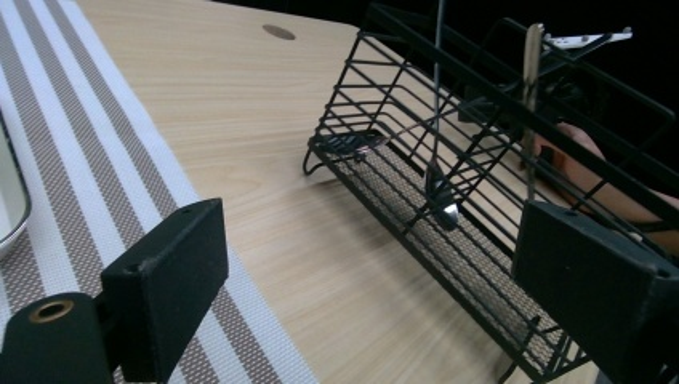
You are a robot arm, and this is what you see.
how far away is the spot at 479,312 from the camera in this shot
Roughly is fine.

Approximately 19 centimeters

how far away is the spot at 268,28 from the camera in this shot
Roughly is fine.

Approximately 50 centimeters

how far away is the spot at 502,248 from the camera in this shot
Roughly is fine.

Approximately 29 centimeters

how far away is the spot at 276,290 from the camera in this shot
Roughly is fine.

Approximately 19 centimeters

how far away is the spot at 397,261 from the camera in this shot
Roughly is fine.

Approximately 24 centimeters

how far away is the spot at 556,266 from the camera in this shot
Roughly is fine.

Approximately 8 centimeters

